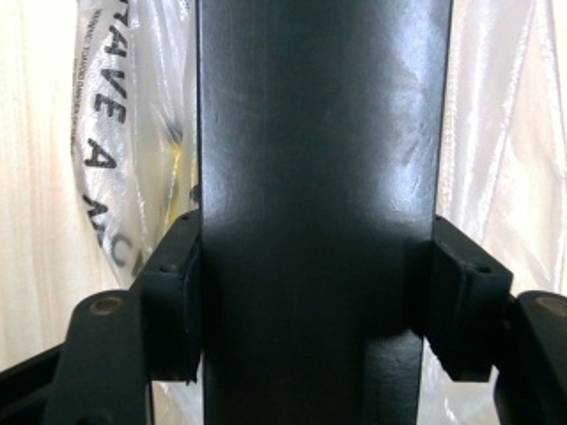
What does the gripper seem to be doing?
It seems to be holding or grasping a flat-faced black object above some clear plastic packaging.

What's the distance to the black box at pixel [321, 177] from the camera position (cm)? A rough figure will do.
8 cm

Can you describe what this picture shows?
A smooth, black, rectangular object is between two black gripper fingers, with clear plastic packaging and a pale wood-look surface behind it.

